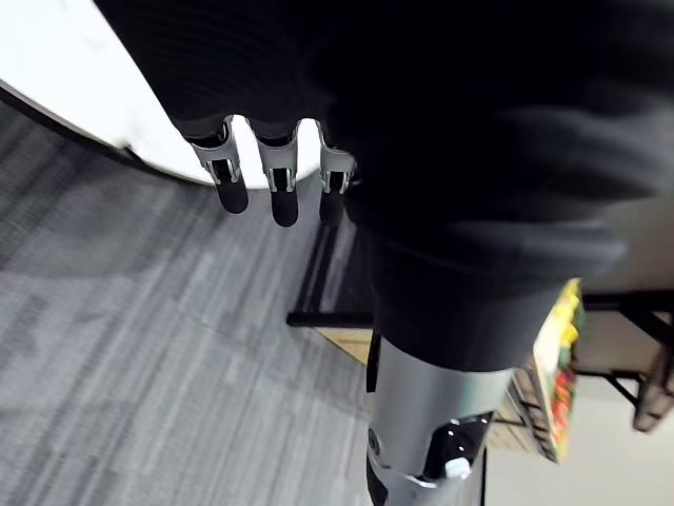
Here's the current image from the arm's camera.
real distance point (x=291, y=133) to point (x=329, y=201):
5.9 cm
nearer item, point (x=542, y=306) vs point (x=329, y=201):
Point (x=542, y=306)
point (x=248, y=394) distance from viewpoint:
82.8 cm
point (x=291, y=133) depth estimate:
12.2 cm
